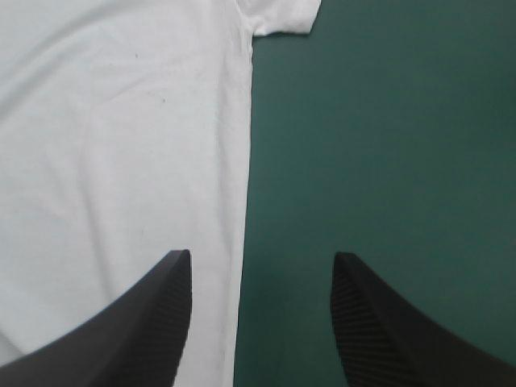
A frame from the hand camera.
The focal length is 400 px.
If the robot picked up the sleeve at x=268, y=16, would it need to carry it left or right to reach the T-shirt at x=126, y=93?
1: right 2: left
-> 2: left
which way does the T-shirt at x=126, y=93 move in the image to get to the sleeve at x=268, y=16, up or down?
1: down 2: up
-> 2: up
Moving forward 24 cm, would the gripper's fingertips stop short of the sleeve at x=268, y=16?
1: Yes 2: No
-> 1: Yes
